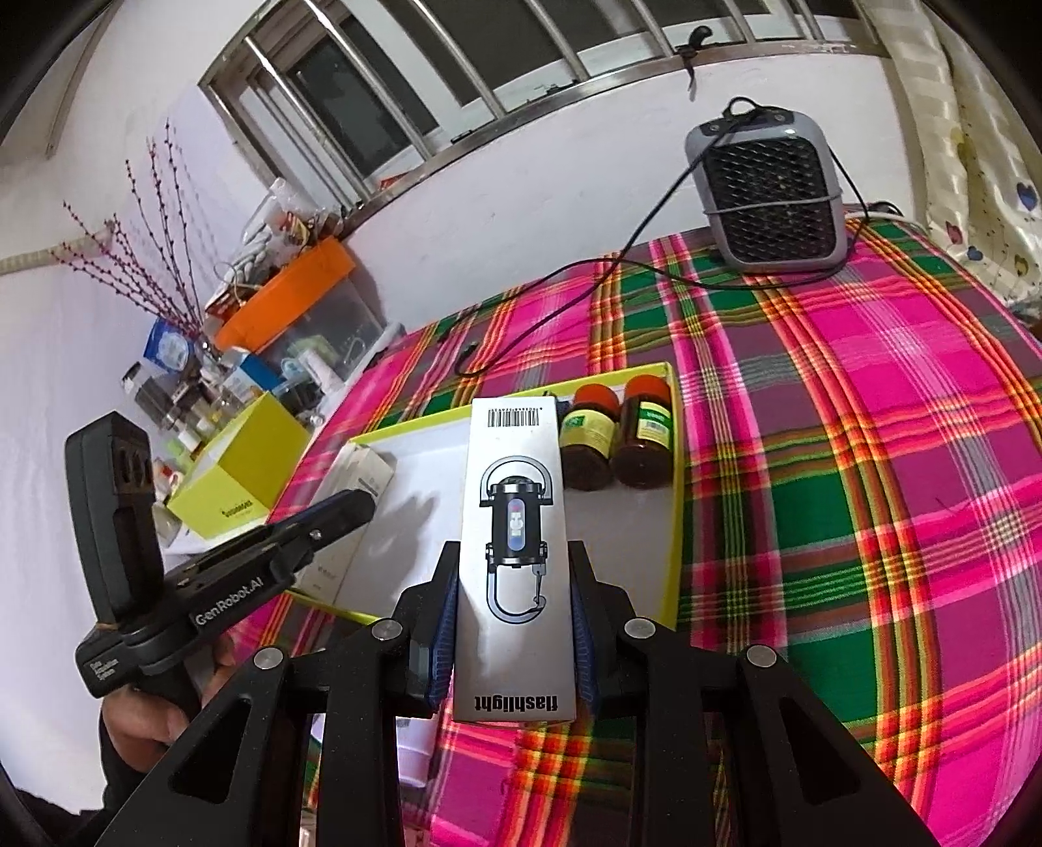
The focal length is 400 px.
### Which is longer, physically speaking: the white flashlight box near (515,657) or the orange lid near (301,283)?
The orange lid.

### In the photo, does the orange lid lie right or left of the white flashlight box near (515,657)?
Left.

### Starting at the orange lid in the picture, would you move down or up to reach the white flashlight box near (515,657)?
Down.

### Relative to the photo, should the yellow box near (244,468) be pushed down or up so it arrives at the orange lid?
Up.

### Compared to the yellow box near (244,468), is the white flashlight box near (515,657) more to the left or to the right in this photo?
Right.

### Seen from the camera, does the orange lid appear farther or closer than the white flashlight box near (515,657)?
Farther.

